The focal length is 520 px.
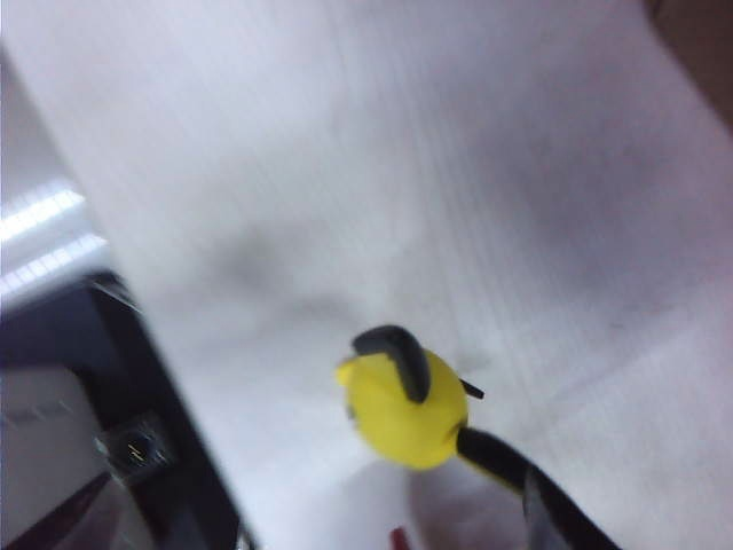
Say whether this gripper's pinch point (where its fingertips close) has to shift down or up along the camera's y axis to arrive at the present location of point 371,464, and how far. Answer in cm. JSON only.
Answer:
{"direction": "down", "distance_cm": 2.6}

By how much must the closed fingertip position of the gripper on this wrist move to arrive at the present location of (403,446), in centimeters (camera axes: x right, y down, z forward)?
(1.7, 0.6, 3.4)

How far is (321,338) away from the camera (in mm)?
174

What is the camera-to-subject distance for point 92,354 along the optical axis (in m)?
0.721

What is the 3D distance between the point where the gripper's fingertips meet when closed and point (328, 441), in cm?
7.9

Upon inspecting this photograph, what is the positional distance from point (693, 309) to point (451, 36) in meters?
0.130

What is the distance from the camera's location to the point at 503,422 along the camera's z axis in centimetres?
17.7

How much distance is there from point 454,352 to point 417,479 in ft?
0.143

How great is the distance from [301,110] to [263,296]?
0.214ft

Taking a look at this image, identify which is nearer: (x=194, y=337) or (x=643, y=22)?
(x=194, y=337)

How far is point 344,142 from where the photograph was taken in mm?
180

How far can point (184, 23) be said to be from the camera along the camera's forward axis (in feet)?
0.588

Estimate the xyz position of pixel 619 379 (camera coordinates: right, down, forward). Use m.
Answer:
(0.085, 0.037, 0.182)

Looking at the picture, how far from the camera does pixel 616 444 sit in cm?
18.0

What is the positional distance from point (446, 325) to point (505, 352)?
0.022 metres

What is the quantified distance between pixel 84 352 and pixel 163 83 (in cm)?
65.6

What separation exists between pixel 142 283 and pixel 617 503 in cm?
17.6

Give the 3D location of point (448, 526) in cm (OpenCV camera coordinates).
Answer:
(2.5, 8.4, 17.3)

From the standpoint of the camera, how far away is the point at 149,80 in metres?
0.177

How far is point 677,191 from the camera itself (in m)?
0.189

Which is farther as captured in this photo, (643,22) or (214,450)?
(643,22)

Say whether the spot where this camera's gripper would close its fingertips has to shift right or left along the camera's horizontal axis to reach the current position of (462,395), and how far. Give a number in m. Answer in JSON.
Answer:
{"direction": "right", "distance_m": 0.032}

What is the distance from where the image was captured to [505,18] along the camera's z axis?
0.188 metres

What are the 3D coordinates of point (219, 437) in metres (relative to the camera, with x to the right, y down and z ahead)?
(-0.050, 0.053, 0.169)
